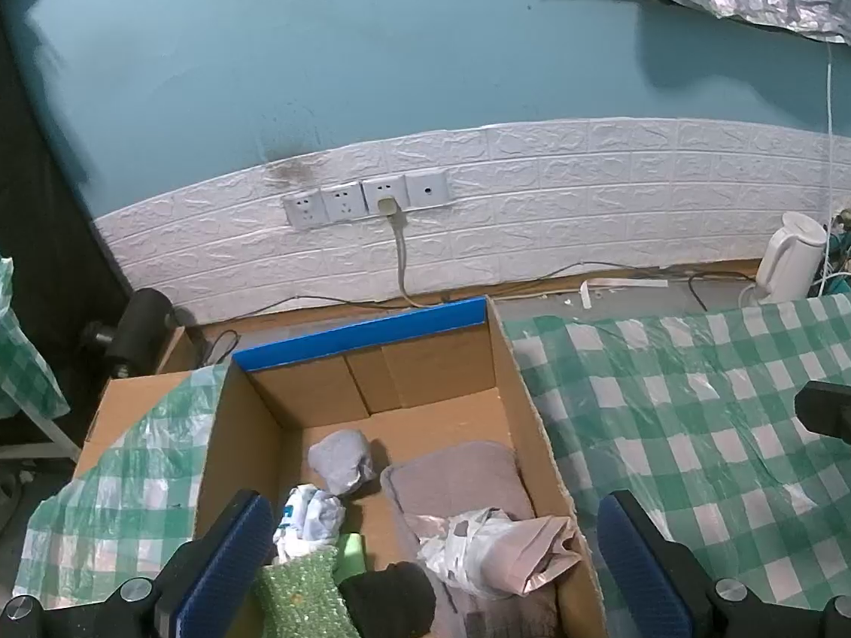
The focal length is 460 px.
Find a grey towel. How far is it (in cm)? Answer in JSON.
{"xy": [472, 477], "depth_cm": 35.0}
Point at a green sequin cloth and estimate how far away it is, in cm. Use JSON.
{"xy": [315, 628], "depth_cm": 27.1}
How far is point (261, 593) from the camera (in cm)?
29.1
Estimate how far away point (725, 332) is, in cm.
42.4
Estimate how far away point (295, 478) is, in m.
0.404
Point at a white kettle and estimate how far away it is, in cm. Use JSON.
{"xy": [789, 256], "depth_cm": 75.0}
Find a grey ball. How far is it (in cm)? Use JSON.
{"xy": [341, 459], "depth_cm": 36.1}
